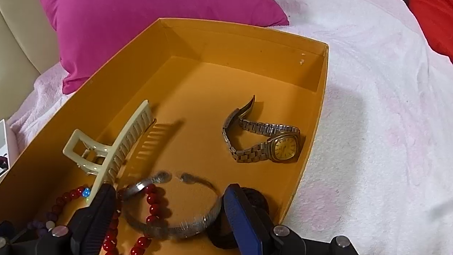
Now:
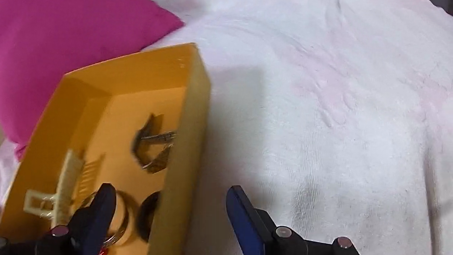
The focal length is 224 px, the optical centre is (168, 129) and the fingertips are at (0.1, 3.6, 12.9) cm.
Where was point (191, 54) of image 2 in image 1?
[319, 54]
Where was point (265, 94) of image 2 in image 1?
[366, 127]
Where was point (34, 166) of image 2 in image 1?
[87, 105]
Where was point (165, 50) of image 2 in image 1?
[290, 36]
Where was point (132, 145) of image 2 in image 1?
[226, 122]
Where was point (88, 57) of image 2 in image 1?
[189, 11]
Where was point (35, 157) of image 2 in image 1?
[93, 96]
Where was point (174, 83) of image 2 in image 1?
[281, 76]
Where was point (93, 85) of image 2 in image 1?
[186, 41]
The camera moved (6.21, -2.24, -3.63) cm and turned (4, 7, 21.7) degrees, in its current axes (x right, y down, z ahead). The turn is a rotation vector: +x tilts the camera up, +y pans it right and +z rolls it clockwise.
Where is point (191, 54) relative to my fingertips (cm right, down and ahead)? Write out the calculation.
In image 1: (319, 54)
Lens distortion: too large to triangulate
Depth by eye ≈ 20.1 cm
Right of the camera ≈ 2.2 cm
Down from the camera ≈ -7.0 cm
Offset = (right, down, depth) - fingertips = (2.2, -7.0, 20.1) - (0.1, 3.6, 12.9) = (2.1, -10.6, 7.2) cm
Between the fingers? no
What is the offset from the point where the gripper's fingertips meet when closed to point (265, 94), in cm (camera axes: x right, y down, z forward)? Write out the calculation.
In image 1: (366, 127)
Lens distortion: too large to triangulate
Depth by eye ≈ 21.7 cm
Right of the camera ≈ 10.2 cm
Down from the camera ≈ -3.7 cm
Offset = (right, down, depth) - fingertips = (10.2, -3.7, 21.7) - (0.1, 3.6, 12.9) = (10.1, -7.3, 8.8) cm
Between the fingers? no
